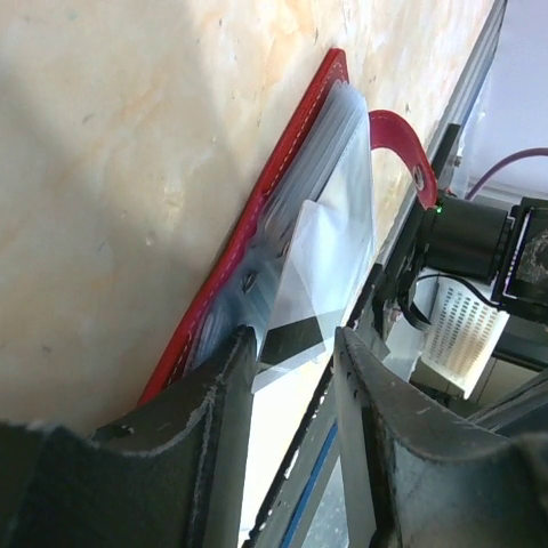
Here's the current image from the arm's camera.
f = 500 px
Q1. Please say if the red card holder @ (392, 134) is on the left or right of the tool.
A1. right

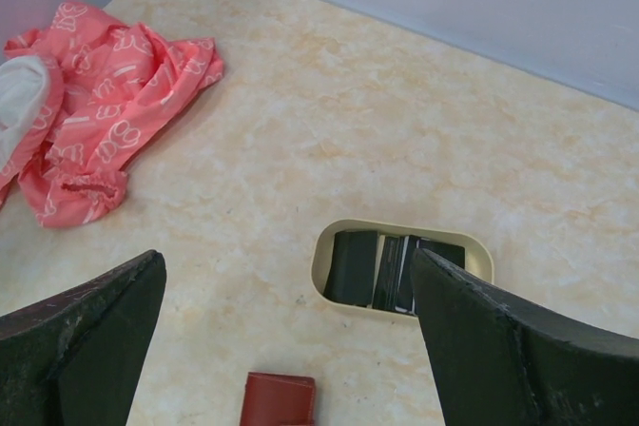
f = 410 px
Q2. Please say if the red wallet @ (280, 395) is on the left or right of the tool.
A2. left

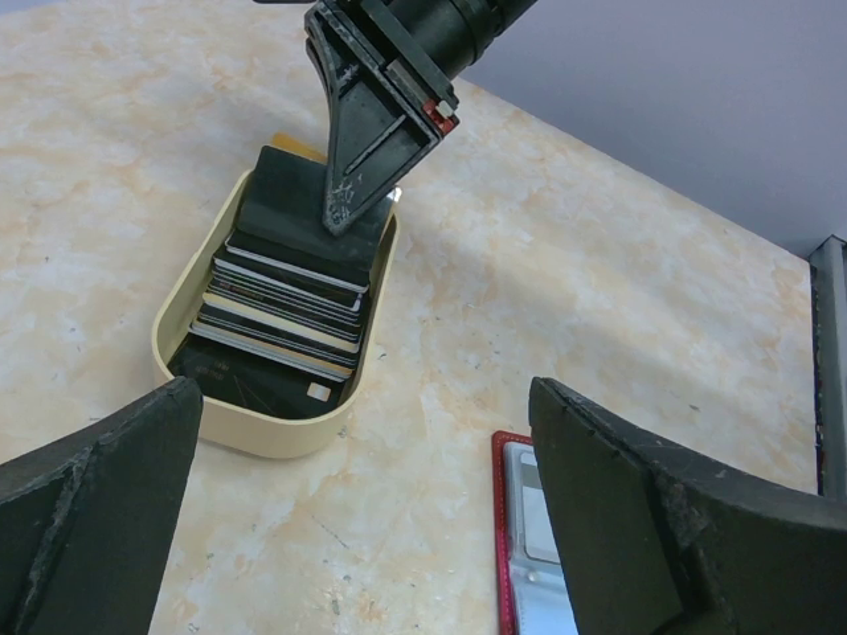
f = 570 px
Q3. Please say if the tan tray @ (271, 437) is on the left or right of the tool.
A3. left

